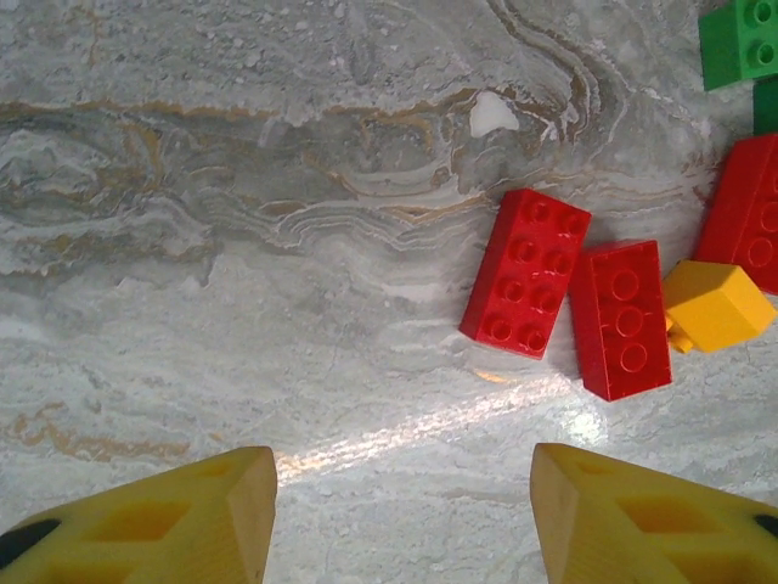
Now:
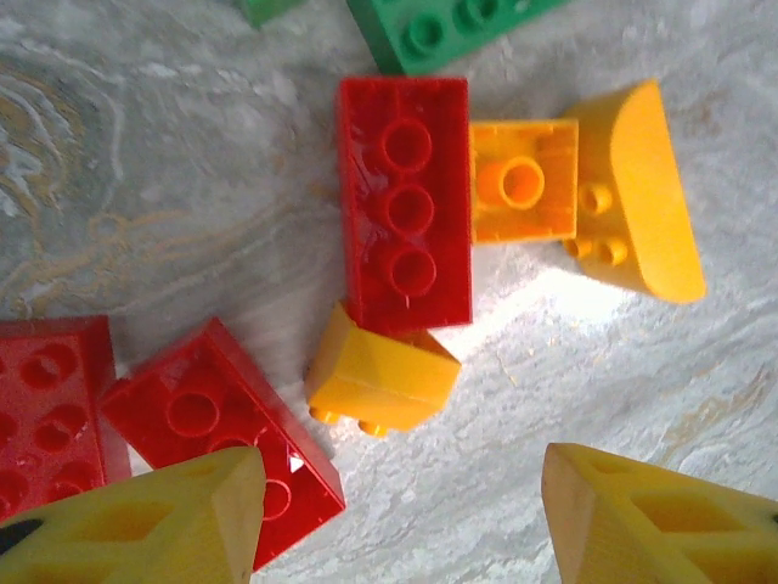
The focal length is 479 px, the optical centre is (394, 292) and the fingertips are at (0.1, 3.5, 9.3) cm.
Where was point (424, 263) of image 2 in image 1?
[767, 249]
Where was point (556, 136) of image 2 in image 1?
out of view
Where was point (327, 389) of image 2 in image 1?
[698, 302]
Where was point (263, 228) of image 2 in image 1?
[662, 200]
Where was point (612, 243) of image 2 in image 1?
out of view
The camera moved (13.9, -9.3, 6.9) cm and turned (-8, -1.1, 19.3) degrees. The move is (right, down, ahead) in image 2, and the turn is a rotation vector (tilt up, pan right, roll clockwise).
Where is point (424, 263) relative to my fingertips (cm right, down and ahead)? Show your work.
Match in image 1: (767, 249)
Lens distortion: small
With the camera's turn undone = (767, 249) rotated by (8, 1.1, -19.3) degrees = (749, 49)
Shift in x = 749 − 424 = 325 px
Pixels from centre = 749 − 394 = 355 px
Depth = (focal length × move right − pixels from centre × move ahead) ÷ shift = (479 × 13.9 − 355 × 6.9) ÷ 325 = (6658.1 − 2449.5) ÷ 325 = 4208.6 ÷ 325 = 12.9 cm
Right of the camera = (x − centre x) × depth ÷ focal length = (424 − 394) × 12.9 ÷ 479 = 0.8 cm
Down from the camera = (y − centre y) × depth ÷ focal length = (263 − 292) × 12.9 ÷ 479 = -0.8 cm
From the fingertips = (right, down, depth) − fingertips = (0.8, -0.8, 12.9) − (0.1, 3.5, 9.3) = (0.7, -4.3, 3.6) cm
Between the fingers? no
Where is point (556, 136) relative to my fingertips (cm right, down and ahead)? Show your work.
Match in image 1: out of view, so can't triangulate
Depth ≈ 12.8 cm
Right of the camera = (x − centre x) × depth ÷ focal length = (556 − 394) × 12.8 ÷ 479 = 4.3 cm
Down from the camera = (y − centre y) × depth ÷ focal length = (136 − 292) × 12.8 ÷ 479 = -4.2 cm
From the fingertips = (right, down, depth) − fingertips = (4.3, -4.2, 12.8) − (0.1, 3.5, 9.3) = (4.2, -7.7, 3.5) cm
Between the fingers? no
